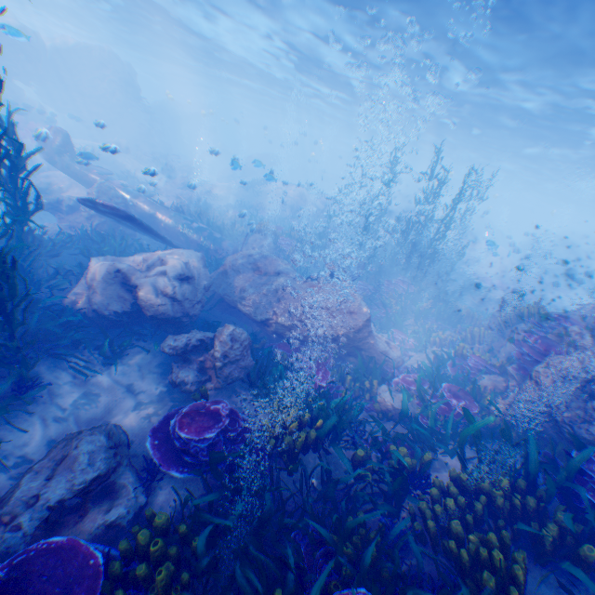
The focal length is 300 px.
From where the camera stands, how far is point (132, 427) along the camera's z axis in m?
6.07

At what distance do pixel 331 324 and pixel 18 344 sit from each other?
6941mm

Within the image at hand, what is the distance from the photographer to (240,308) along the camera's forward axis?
32.2 ft

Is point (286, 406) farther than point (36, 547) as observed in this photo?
Yes

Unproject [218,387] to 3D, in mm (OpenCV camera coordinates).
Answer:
(-1876, 2143, 7105)

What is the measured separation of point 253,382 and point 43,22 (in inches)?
2360

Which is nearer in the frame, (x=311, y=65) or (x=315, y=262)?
(x=315, y=262)

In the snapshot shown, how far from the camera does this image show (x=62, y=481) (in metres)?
4.16

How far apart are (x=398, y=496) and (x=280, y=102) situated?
49.2 meters

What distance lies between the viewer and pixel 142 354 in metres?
7.91

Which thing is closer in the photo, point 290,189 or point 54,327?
point 54,327

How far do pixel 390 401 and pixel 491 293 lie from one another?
22.4 meters

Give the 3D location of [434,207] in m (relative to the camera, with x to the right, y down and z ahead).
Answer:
(7.92, -5.18, 17.19)

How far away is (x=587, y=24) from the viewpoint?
1096 cm

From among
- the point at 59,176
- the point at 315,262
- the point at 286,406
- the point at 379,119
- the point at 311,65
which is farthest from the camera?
the point at 379,119

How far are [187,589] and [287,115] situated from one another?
196 ft

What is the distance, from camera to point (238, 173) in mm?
38562

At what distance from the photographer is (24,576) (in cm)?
307

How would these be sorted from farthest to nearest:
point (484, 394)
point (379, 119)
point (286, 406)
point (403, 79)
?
point (379, 119) > point (403, 79) > point (484, 394) > point (286, 406)

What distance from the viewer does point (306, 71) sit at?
1013 inches

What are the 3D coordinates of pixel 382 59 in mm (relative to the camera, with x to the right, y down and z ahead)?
(5406, -15155, 18906)

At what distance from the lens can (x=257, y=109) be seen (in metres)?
55.0

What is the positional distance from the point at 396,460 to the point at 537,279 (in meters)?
42.8
